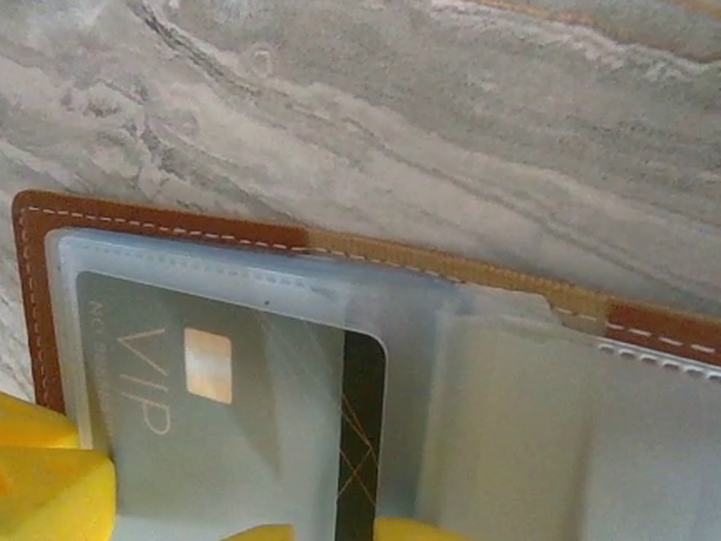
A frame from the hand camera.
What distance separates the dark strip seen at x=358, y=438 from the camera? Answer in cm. 9.0 cm
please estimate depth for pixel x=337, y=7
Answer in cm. 8.6 cm
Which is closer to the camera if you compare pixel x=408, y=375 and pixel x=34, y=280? Pixel x=408, y=375
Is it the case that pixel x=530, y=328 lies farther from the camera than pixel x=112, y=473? No
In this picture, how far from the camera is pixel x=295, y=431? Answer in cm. 9.4 cm
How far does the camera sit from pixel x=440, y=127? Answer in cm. 8.5 cm
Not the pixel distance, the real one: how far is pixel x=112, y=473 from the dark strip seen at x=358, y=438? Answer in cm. 5.0 cm
